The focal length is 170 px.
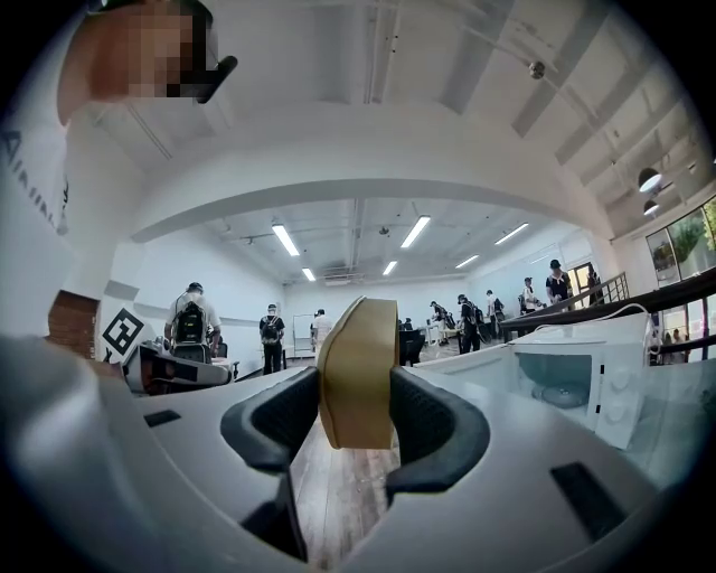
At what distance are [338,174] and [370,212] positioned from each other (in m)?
2.798

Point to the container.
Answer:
(359,369)

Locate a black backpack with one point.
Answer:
(190, 325)

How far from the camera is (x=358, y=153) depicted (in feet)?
3.935

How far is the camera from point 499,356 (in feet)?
1.481

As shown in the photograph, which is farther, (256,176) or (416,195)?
(416,195)

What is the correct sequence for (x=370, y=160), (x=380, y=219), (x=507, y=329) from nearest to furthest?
(x=507, y=329), (x=370, y=160), (x=380, y=219)

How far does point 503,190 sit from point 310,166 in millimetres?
1834

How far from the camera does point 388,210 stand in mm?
3796

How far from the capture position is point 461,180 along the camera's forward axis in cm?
121.4

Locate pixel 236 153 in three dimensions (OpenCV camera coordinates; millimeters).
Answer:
(-1120, -1205, 1158)

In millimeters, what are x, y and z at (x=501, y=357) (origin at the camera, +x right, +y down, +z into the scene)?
(501, 259, 450)

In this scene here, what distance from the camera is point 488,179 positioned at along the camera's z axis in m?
1.261

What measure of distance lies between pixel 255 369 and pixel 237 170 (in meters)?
4.577

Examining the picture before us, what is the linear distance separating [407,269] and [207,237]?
19.147 feet

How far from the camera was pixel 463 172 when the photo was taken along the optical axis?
1243 millimetres

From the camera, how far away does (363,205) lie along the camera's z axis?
3.256 metres

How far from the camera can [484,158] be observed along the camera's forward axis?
1347 millimetres
